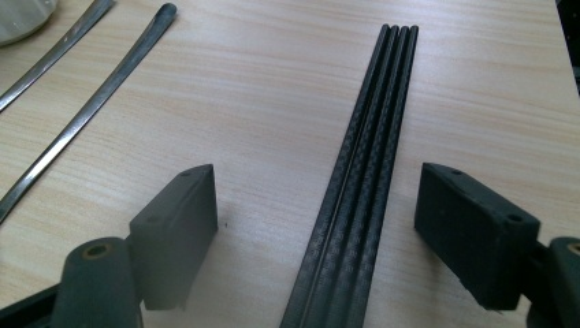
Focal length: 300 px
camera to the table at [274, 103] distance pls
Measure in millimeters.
About 133 mm
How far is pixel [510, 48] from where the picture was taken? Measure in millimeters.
About 149 mm
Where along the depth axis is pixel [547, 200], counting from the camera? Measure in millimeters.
About 108 mm
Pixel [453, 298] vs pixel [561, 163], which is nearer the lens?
Pixel [453, 298]
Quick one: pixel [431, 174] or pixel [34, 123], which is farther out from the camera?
Pixel [34, 123]
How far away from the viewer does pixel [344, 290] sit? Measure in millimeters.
About 92 mm
